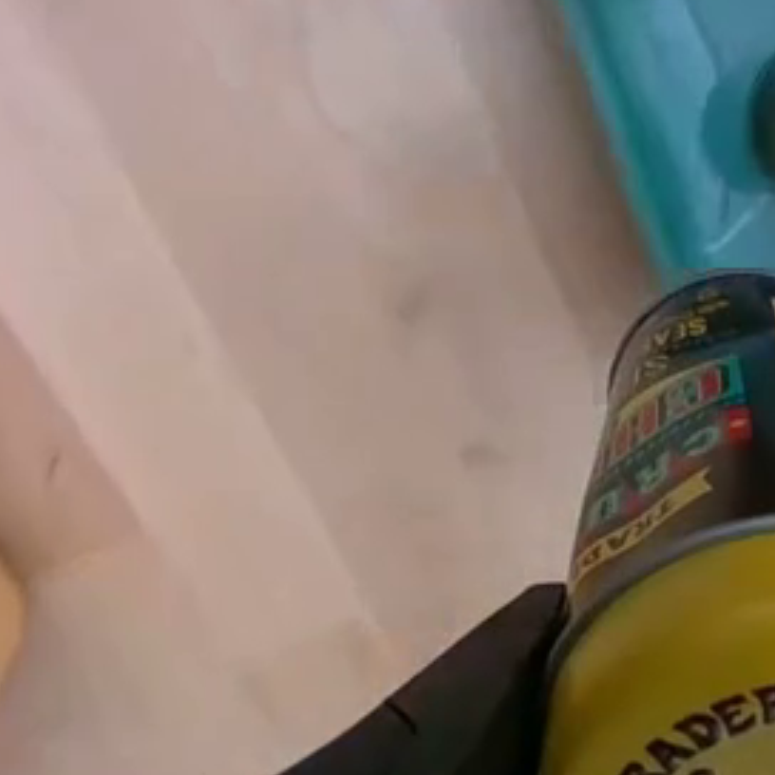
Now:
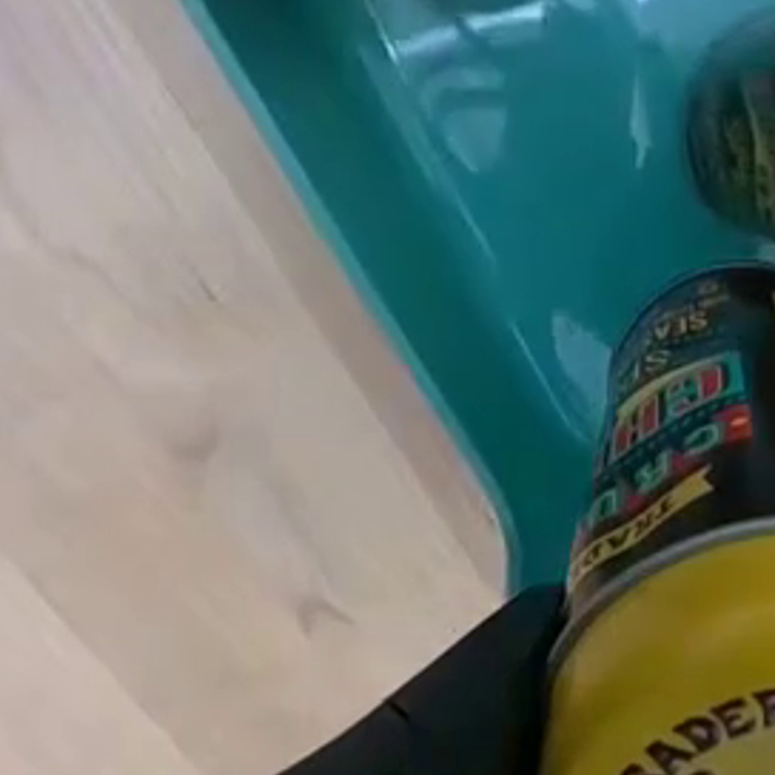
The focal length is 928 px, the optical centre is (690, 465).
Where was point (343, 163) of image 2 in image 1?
[605, 75]
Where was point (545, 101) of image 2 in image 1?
[727, 56]
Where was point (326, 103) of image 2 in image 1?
[593, 31]
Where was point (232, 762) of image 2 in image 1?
[389, 585]
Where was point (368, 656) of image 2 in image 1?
[517, 501]
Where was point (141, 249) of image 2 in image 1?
[401, 137]
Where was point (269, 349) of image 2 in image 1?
[485, 229]
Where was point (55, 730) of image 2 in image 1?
[250, 542]
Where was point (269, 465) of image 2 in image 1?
[467, 327]
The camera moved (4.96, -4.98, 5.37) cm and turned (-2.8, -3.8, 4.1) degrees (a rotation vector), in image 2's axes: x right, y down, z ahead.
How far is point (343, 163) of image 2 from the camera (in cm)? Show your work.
In image 1: (605, 75)
Lens distortion: small
Corrected for the turn = (605, 75) rotated by (2.8, 3.8, -4.1) degrees = (636, 28)
Parallax in x = 636 - 343 = 293 px
Pixels from centre = 636 - 690 = -54 px
Depth = (focal length * move right - pixels from centre * move ahead) / parallax = (928 * 4.96 - (-54) * 5.37) / 293 = (4602.88 - (-289.98)) / 293 = 4892.86 / 293 = 16.7 cm
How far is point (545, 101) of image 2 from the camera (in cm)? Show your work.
In image 1: (727, 56)
Lens distortion: small
Corrected for the turn = (727, 56) rotated by (2.8, 3.8, -4.1) degrees = (759, -5)
Parallax in x = 759 - 545 = 214 px
Pixels from centre = 759 - 690 = 69 px
Depth = (focal length * move right - pixels from centre * move ahead) / parallax = (928 * 4.96 - 69 * 5.37) / 214 = (4602.88 - 370.53) / 214 = 4232.35 / 214 = 19.8 cm
